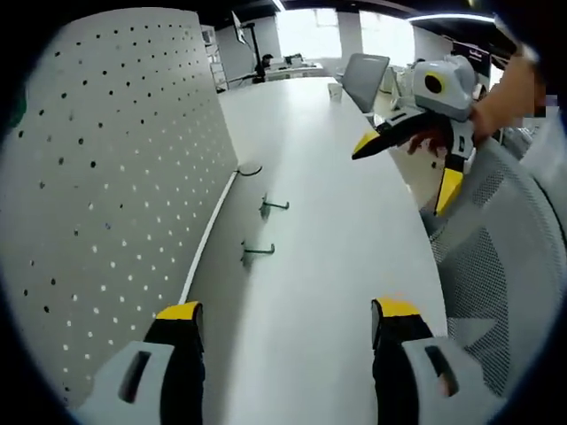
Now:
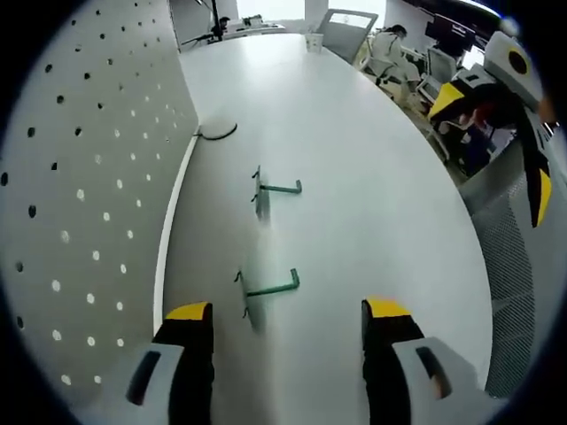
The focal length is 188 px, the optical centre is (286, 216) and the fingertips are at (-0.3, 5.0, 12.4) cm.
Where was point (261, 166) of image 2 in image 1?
[268, 192]
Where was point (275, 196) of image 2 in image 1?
[273, 209]
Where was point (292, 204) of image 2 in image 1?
[281, 215]
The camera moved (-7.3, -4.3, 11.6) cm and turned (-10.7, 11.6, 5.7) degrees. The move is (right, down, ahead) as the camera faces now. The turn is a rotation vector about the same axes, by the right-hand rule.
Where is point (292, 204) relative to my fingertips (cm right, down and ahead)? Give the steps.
Match in image 1: (281, 215)
Lens distortion: small
Corrected for the turn = (281, 215) rotated by (10.7, -11.6, -5.7) degrees = (240, 181)
Shift in x = 240 - 292 = -52 px
Pixels from centre = 240 - 286 = -46 px
Depth = (focal length · move right - pixels from centre · move ahead) / shift = (188 · (-7.3) - (-46) · 11.6) / (-52) = (-1372.4 - (-533.6)) / (-52) = -838.8 / (-52) = 16.1 cm
Right of the camera = (x - centre x) · depth / focal length = (292 - 286) · 16.1 / 188 = 0.5 cm
Down from the camera = (y - centre y) · depth / focal length = (204 - 216) · 16.1 / 188 = -1.0 cm
From the fingertips = (right, down, depth) - fingertips = (0.5, -1.0, 16.1) - (-0.3, 5.0, 12.4) = (0.8, -6.0, 3.7) cm
Is that point where the fingertips would close? no
